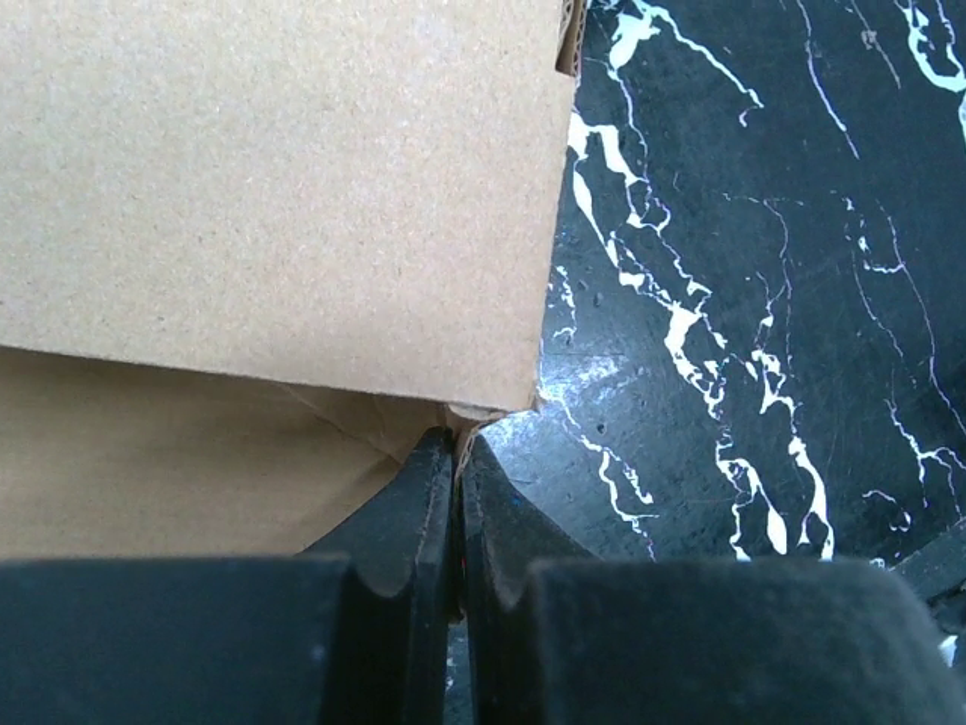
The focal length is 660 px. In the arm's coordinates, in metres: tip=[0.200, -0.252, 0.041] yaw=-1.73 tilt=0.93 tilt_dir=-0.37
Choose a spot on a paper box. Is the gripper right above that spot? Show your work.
Paper box: at (218, 195)
Going straight down, the gripper lands at: (433, 438)
Gap right in the picture ≈ -0.049 m
Gap up in the picture ≈ 0.044 m
Picture right, in the arm's axes = (cos(yaw), sin(yaw)) = (cos(-1.73), sin(-1.73)) = (-0.159, -0.987)
Picture up, in the arm's axes = (-sin(yaw), cos(yaw)) = (0.987, -0.159)
Move = gap right · picture right + gap up · picture up = -0.049 · (-0.159, -0.987) + 0.044 · (0.987, -0.159) = (0.051, 0.041) m
Goal = tip + move = (0.200, -0.252) + (0.051, 0.041) = (0.251, -0.211) m
Length of the move = √(0.051² + 0.041²) = 0.065 m
Lined up (within 0.02 m)? 0.065 ≥ 0.02, so no
